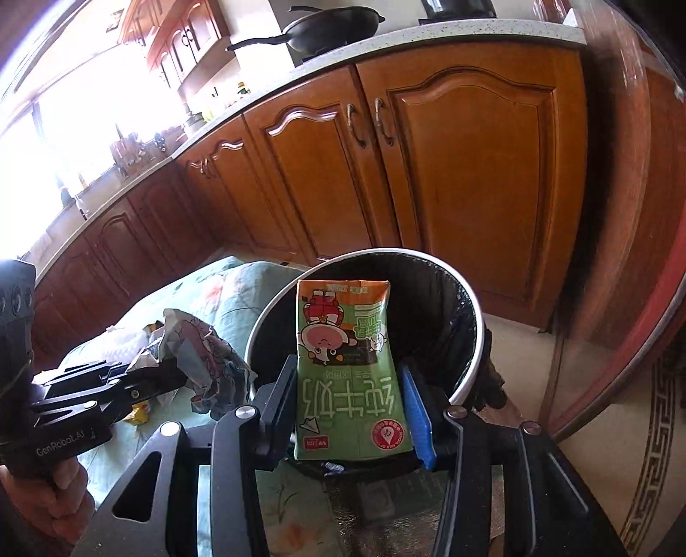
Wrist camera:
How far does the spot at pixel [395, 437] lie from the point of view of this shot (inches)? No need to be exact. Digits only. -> 4
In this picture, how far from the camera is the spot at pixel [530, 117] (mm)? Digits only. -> 287
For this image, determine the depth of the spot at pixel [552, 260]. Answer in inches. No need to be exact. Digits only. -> 17
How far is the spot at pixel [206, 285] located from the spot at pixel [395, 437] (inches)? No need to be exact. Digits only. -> 15
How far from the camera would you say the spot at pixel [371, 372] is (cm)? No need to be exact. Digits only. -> 11
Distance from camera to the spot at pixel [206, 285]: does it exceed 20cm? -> Yes.
